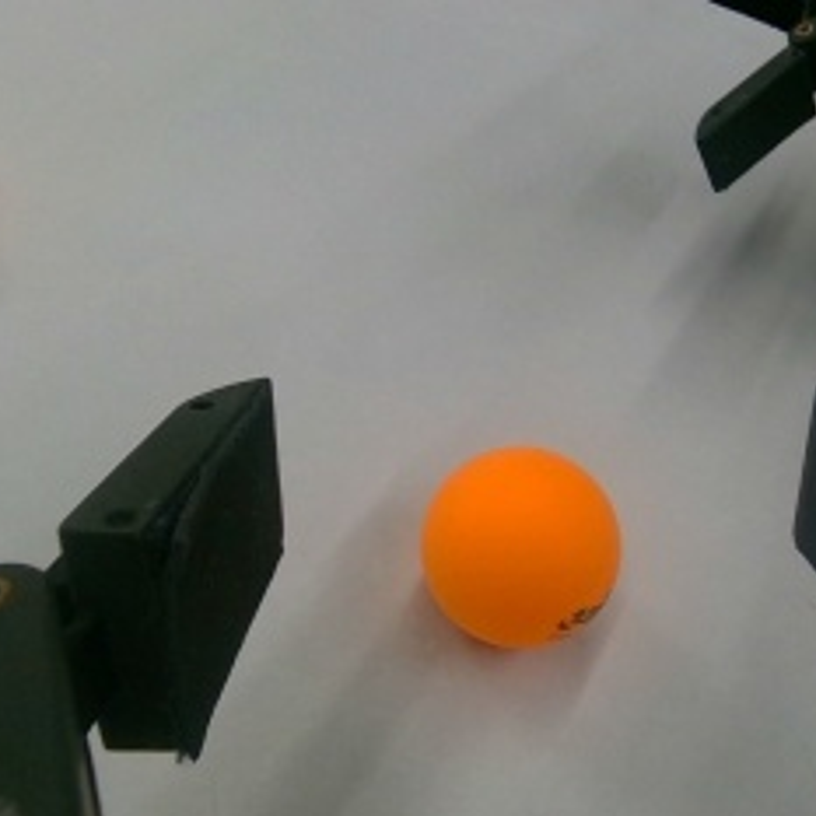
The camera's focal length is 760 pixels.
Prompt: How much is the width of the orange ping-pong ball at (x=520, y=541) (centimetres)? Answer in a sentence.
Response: The real width of the orange ping-pong ball at (x=520, y=541) is roughly 3.7 centimetres.

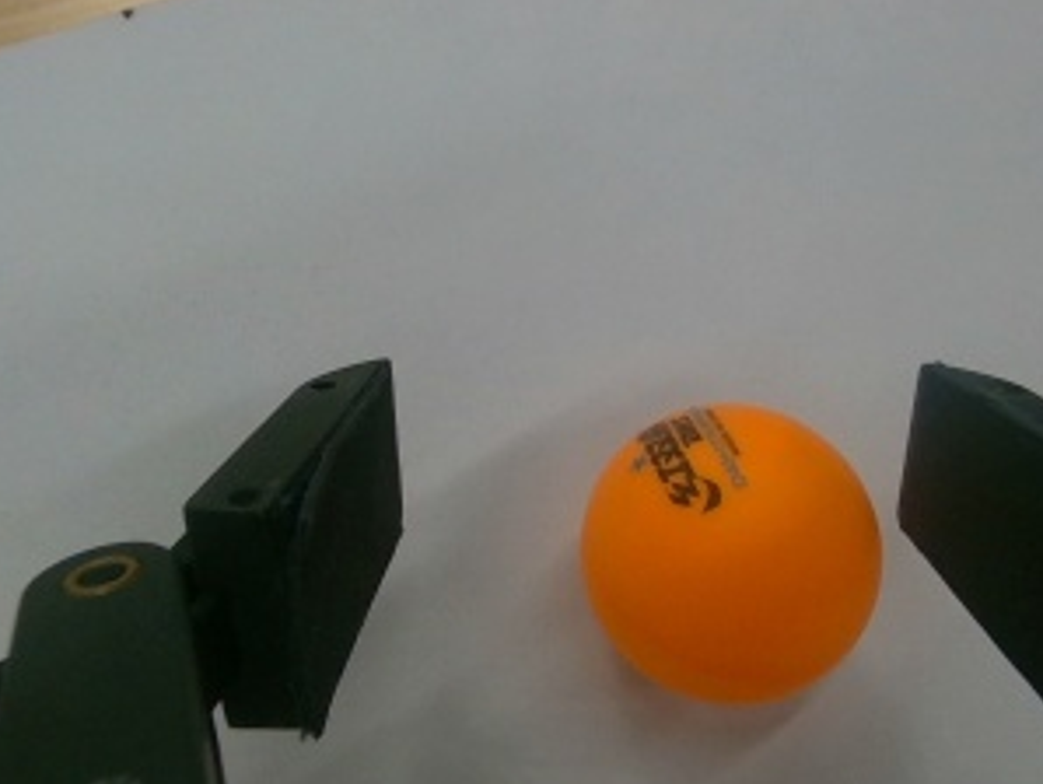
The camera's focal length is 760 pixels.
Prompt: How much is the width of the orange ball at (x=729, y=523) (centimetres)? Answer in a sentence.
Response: The real width of the orange ball at (x=729, y=523) is roughly 3.8 centimetres.

